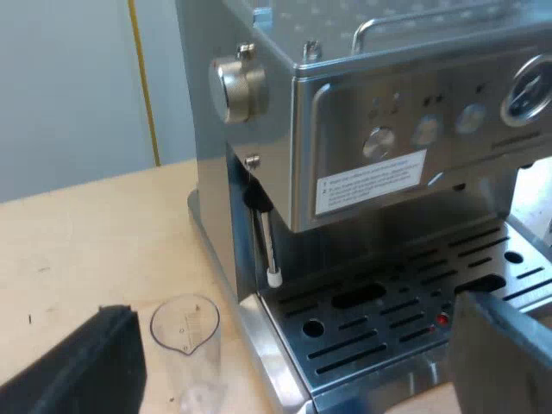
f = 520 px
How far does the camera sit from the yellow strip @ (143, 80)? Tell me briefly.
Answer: About 106.8 cm.
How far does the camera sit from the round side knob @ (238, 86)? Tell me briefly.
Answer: About 29.8 cm.
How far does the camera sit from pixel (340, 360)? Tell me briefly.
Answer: About 43.3 cm.
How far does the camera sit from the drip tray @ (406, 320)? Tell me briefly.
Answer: About 46.5 cm.
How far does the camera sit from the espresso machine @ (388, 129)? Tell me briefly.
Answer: About 27.5 cm.
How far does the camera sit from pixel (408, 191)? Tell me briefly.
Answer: About 31.4 cm.
